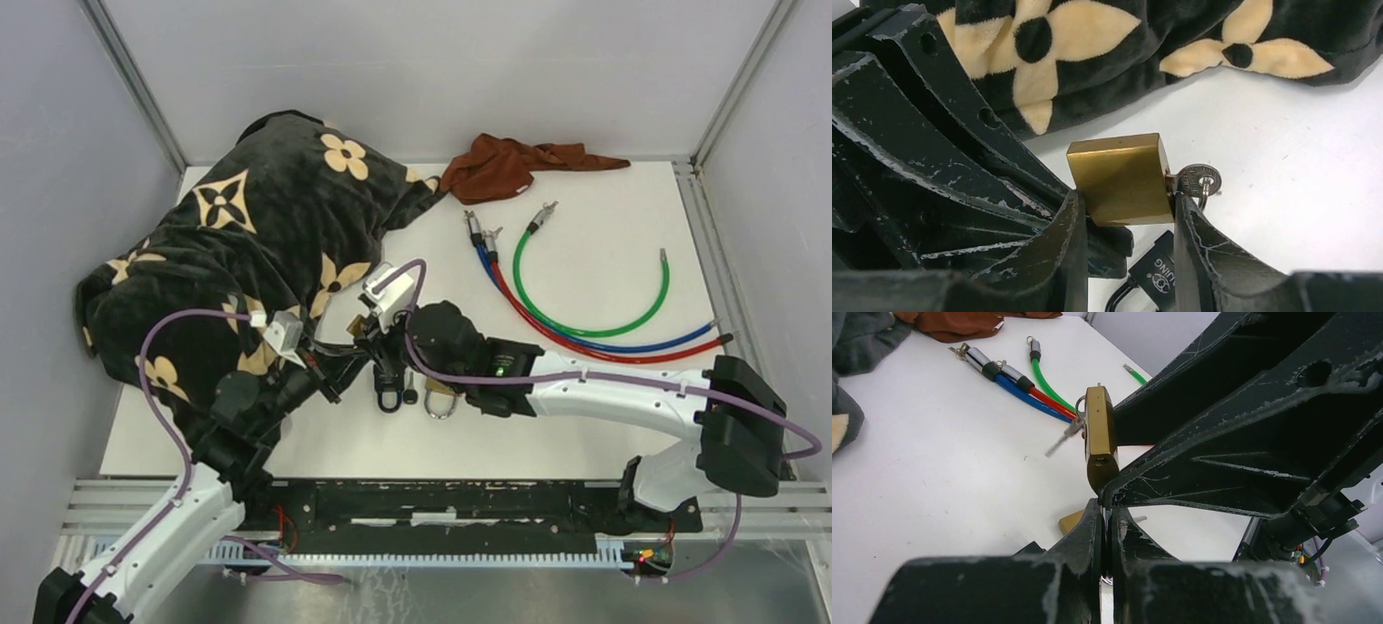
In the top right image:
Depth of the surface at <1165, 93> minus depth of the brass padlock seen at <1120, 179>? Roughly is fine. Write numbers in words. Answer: twenty-seven centimetres
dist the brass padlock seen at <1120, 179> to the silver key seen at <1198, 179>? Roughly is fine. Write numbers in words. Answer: three centimetres
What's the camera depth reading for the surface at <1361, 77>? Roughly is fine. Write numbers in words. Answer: thirty-eight centimetres
